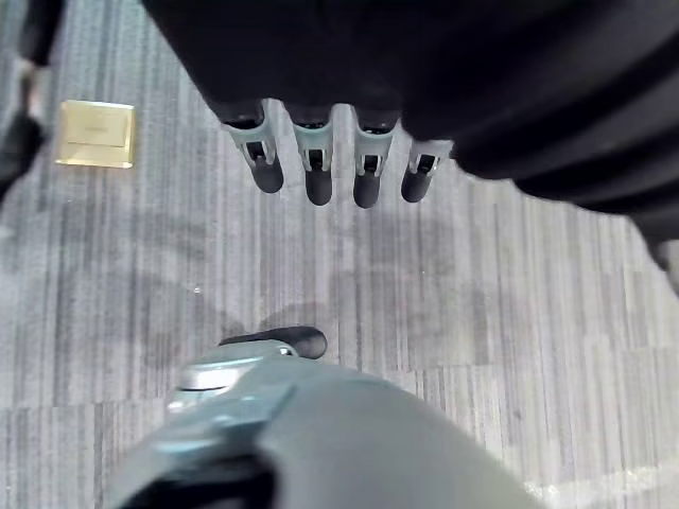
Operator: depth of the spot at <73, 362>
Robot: Around 51.0 cm.
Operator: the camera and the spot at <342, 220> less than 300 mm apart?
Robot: No.
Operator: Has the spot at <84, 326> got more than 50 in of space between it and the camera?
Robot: No.
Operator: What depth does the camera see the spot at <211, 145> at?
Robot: It's 57.6 cm away.
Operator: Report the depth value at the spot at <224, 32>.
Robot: Approximately 6.4 cm.
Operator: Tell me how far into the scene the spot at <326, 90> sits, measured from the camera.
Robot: It's roughly 7.6 cm from the lens.
